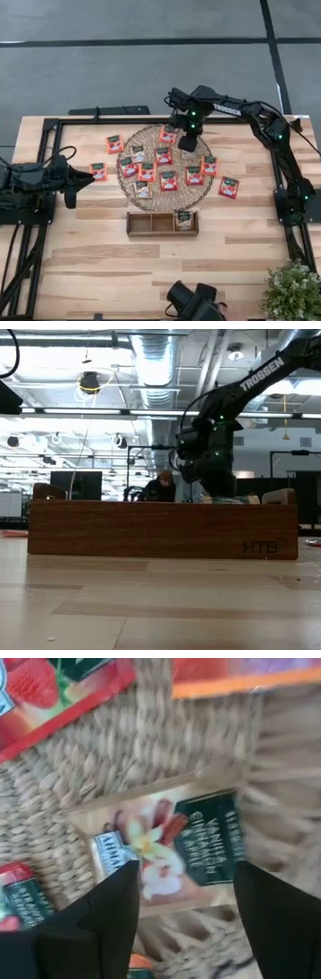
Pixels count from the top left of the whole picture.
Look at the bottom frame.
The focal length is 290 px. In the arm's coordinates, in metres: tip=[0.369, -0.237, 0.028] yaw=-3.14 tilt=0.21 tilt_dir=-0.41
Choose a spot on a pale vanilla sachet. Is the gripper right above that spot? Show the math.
Pale vanilla sachet: at (168, 850)
Spot straight below the gripper: (192, 846)
Offset right in the picture: about -0.011 m
Offset up in the picture: about -0.003 m
Picture right, in the arm's axes = (cos(yaw), sin(yaw)) = (cos(-3.14), sin(-3.14)) = (-1.000, -0.002)
Picture up, in the arm's axes = (-sin(yaw), cos(yaw)) = (0.002, -1.000)
Move = offset right * picture right + offset up * picture up = -0.011 * (-1.000, -0.002) + (-0.003) * (0.002, -1.000) = (0.011, 0.003) m
Target = tip + move = (0.369, -0.237) + (0.011, 0.003) = (0.380, -0.234) m
Length of the move = sqrt(0.011^2 + 0.003^2) = 0.011 m
Lined up (within 0.02 m)? 0.011 < 0.02, so yes
